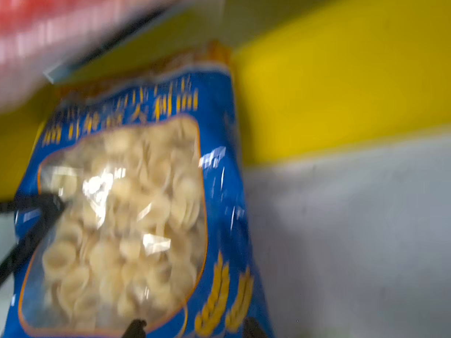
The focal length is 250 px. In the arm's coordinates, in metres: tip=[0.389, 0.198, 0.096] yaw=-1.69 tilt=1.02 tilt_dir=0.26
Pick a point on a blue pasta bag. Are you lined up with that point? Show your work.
Blue pasta bag: pixel (132, 226)
Where the gripper would land if lowered vertically: (232, 326)
Offset right in the image ≈ -0.056 m
Offset up in the image ≈ 0.055 m
Image right, in the arm's axes = (cos(yaw), sin(yaw)) = (cos(-1.69), sin(-1.69)) = (-0.119, -0.993)
Image up, in the arm's axes = (-sin(yaw), cos(yaw)) = (0.993, -0.119)
Move = offset right × image right + offset up × image up = -0.056 × (-0.119, -0.993) + 0.055 × (0.993, -0.119) = (0.061, 0.049) m
Goal = tip + move = (0.389, 0.198) + (0.061, 0.049) = (0.450, 0.247) m
Distance to move = √(0.061² + 0.049²) = 0.078 m
Lined up (within 0.02 m)? 0.078 ≥ 0.02, so no
